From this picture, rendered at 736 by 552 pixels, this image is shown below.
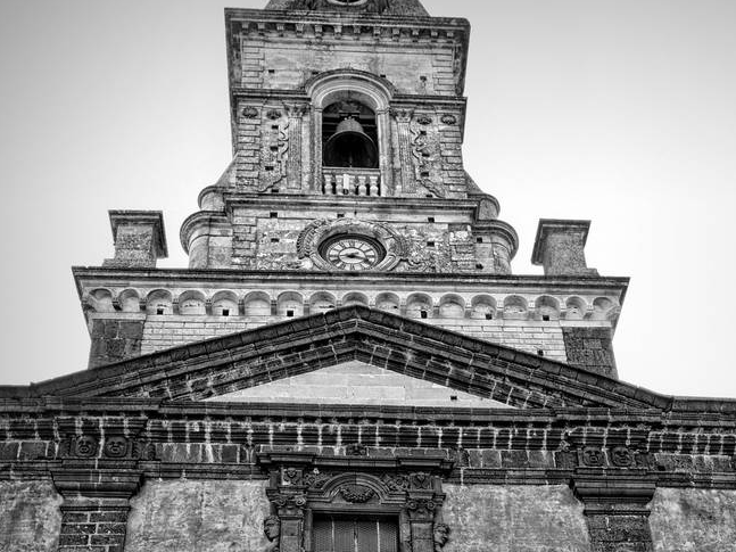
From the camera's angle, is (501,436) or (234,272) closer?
(501,436)

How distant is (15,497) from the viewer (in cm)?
1679

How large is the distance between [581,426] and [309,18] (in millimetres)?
15305

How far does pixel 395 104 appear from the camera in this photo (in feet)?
94.9

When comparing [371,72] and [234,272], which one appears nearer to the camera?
[234,272]

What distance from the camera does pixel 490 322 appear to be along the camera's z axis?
2358 cm

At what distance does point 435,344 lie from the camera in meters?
18.8

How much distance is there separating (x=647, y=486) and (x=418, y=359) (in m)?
3.79

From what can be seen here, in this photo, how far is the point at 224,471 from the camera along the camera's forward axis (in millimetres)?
17163

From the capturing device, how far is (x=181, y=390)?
1807cm

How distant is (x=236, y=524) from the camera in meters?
16.6

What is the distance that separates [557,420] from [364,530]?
3292mm

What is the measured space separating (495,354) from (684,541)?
3.76 m

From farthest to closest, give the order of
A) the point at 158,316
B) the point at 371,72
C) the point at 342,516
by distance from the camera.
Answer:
the point at 371,72, the point at 158,316, the point at 342,516

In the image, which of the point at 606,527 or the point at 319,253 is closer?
the point at 606,527

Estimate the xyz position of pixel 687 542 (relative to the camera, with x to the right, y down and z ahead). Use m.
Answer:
(4.27, 3.56, 16.96)

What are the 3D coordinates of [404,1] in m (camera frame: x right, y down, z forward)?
(0.95, -7.12, 33.27)

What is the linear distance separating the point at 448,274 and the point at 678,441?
6998 mm

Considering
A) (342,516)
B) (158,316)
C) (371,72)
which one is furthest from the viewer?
(371,72)

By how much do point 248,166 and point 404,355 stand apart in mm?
9497

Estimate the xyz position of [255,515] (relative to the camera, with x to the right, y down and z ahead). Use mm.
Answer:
(-1475, 3128, 16695)

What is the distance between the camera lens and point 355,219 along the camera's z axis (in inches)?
1025

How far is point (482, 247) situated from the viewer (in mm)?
26198
